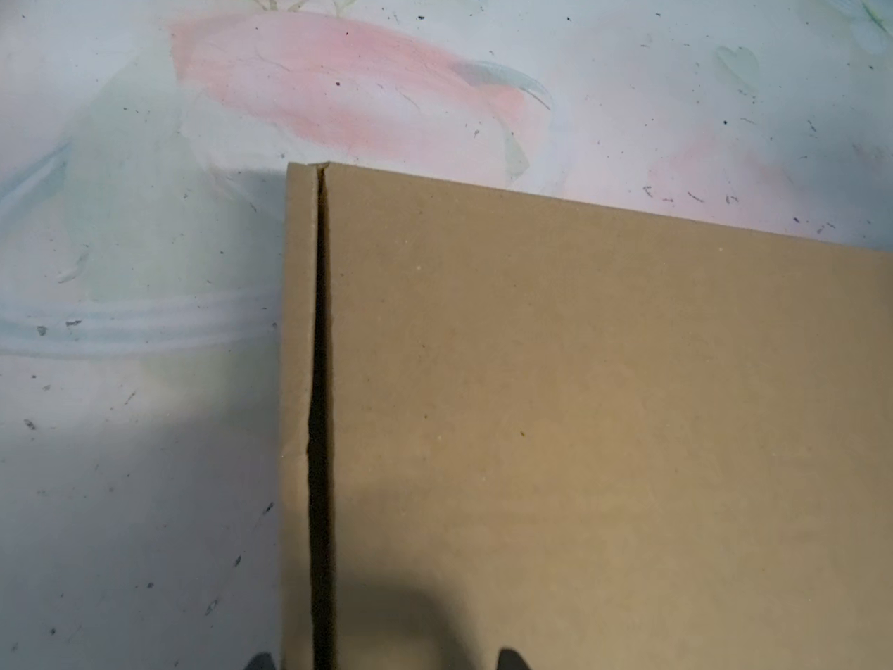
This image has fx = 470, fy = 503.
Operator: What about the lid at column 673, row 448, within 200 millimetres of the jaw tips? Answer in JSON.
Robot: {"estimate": true}
